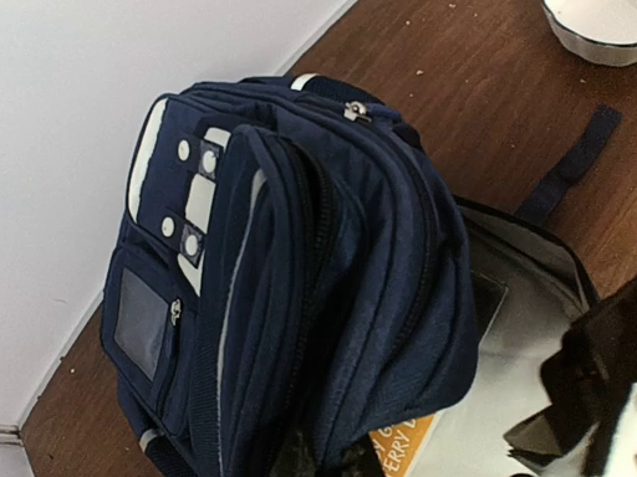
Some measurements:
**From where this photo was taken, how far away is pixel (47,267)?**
46.2 cm

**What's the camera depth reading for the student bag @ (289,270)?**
9.0 cm

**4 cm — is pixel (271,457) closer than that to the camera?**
no

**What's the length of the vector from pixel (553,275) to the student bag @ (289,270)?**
25.4 cm

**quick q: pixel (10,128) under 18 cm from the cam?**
no

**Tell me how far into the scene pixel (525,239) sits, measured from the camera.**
27.8 cm

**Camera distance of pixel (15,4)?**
28.5 cm

